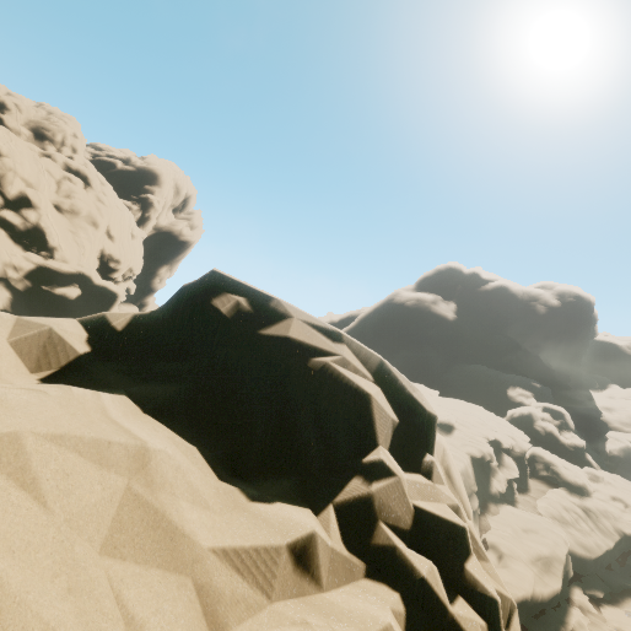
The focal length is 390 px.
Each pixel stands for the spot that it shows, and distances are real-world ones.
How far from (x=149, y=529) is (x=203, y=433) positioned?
122 centimetres

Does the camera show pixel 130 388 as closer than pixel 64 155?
Yes

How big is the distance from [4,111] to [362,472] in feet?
196

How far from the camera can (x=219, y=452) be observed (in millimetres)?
3515

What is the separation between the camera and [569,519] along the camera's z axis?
34497 millimetres

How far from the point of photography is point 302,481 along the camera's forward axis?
381cm

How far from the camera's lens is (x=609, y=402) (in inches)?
3122

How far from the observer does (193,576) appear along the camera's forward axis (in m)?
2.41

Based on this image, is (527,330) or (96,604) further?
(527,330)

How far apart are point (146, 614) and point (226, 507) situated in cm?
92

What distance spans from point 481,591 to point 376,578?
1147 mm

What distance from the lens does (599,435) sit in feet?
200

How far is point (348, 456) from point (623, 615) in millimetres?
37651

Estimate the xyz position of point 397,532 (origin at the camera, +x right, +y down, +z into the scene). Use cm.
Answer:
(75, 197, 377)

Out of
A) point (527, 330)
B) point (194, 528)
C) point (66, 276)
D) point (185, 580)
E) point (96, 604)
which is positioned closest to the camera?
point (96, 604)

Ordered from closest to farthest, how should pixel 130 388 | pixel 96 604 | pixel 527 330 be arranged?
pixel 96 604, pixel 130 388, pixel 527 330

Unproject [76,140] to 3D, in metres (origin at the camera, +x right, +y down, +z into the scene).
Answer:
(-30.98, -22.77, 49.06)

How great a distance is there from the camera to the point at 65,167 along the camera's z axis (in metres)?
44.1

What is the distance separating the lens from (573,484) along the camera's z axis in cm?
3826

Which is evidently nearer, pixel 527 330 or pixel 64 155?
pixel 64 155

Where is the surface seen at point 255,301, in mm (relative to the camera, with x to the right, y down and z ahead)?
(-710, -180, 4679)

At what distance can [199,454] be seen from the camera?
3180 mm

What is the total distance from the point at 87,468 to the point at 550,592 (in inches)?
1315
